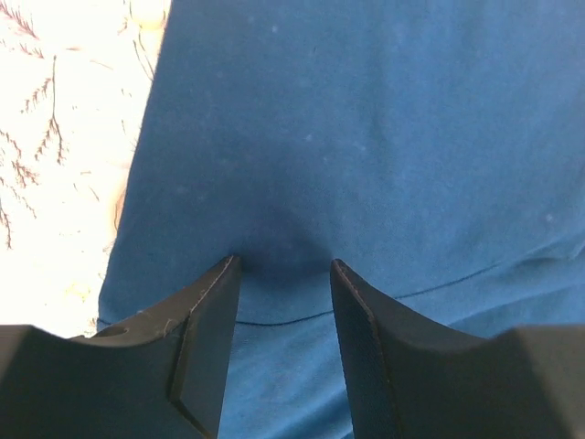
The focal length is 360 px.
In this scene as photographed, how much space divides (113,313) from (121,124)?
78 mm

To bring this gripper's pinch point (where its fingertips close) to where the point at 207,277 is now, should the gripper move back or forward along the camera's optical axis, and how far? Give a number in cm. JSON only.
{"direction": "back", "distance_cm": 3.3}

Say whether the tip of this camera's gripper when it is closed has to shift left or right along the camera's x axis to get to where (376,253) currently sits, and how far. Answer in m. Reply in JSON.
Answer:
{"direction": "right", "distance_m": 0.042}

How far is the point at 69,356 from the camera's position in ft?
0.129

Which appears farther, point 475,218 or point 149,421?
point 475,218

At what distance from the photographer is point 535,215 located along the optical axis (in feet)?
0.539

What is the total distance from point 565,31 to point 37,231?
0.682 feet

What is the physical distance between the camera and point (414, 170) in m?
0.145

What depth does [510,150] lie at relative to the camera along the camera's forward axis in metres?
0.149

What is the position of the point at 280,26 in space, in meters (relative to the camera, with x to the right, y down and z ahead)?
(-0.002, -0.062, 0.113)

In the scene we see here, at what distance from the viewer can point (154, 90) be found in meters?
0.119

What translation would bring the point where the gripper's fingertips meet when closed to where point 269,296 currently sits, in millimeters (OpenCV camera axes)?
(-6, 14, 8)

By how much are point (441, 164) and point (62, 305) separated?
0.167 metres

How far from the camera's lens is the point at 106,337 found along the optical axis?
68 millimetres

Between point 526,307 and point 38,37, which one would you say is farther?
point 526,307

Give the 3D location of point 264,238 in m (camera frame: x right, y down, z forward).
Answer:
(-0.008, 0.006, 0.145)

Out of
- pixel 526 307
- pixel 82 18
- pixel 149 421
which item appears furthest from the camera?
pixel 526 307

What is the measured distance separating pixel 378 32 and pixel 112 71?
3.49 inches

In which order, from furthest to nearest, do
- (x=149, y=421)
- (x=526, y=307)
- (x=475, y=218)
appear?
(x=526, y=307), (x=475, y=218), (x=149, y=421)

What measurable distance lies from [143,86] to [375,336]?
0.105 meters

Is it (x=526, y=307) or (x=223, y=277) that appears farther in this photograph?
(x=526, y=307)

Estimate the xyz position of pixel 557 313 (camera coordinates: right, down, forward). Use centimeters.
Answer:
(14.8, 4.9, 19.2)

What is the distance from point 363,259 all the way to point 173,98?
0.329 ft

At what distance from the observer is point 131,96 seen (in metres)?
0.119

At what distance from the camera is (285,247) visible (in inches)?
5.83

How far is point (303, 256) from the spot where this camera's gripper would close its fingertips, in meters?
0.010

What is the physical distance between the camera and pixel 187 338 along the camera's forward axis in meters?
0.075
